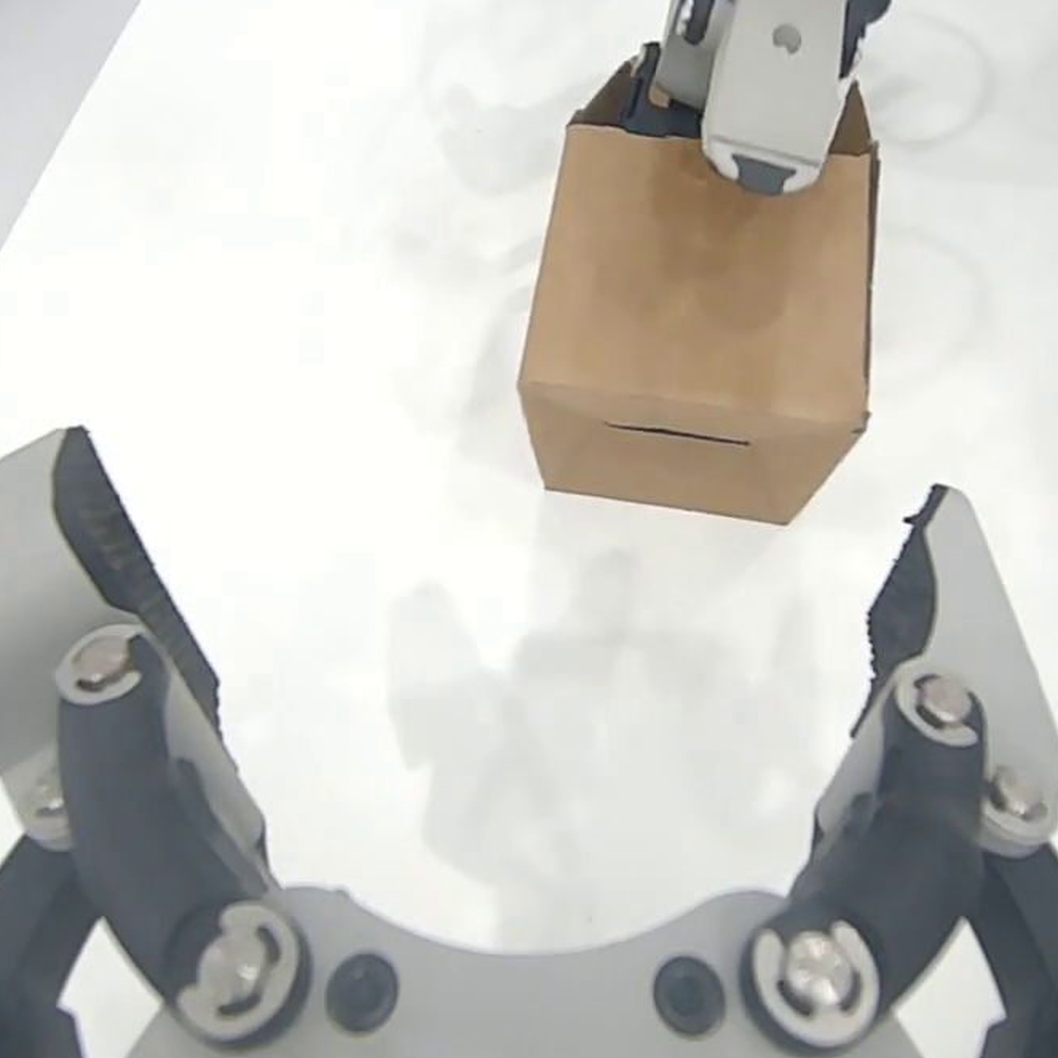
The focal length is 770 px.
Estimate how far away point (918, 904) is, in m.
0.063
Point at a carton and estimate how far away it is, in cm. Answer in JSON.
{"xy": [699, 319], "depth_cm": 18.3}
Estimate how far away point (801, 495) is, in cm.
21.9
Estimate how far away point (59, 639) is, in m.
0.076
